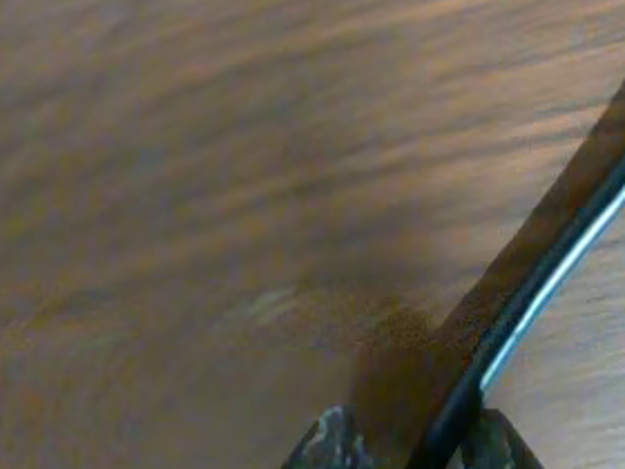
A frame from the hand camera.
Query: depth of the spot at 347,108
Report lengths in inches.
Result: 3.8in.
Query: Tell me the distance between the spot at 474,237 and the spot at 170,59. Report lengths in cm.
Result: 4.7cm.
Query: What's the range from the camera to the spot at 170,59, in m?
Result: 0.100m.
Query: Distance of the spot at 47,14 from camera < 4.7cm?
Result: No.
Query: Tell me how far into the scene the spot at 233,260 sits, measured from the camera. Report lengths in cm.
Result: 10.3cm.
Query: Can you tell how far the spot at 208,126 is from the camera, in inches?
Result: 4.0in.
